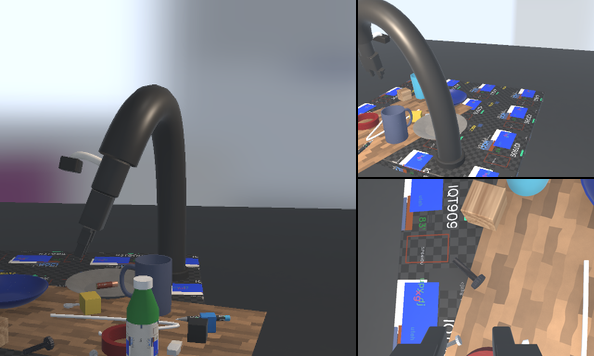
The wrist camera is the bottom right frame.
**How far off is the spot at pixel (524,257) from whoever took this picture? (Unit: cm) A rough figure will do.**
Around 31 centimetres

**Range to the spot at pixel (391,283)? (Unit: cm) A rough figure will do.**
Around 104 centimetres

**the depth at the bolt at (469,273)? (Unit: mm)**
Around 304 millimetres

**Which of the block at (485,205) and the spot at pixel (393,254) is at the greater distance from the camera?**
The spot at pixel (393,254)

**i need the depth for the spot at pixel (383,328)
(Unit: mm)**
Around 1006 millimetres

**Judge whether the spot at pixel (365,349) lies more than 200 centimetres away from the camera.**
No

